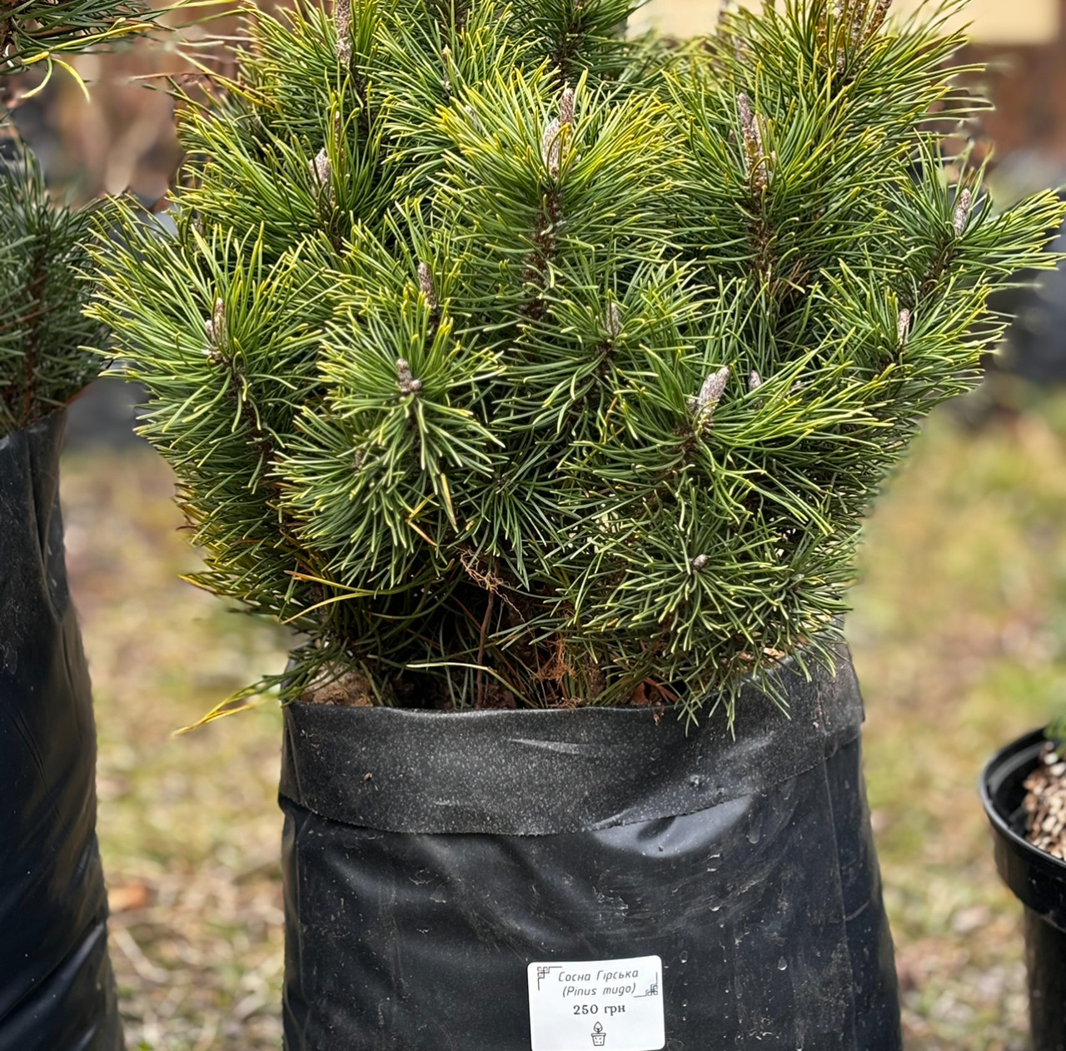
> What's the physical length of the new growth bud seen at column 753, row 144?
Roughly 3.5 cm at its longest.
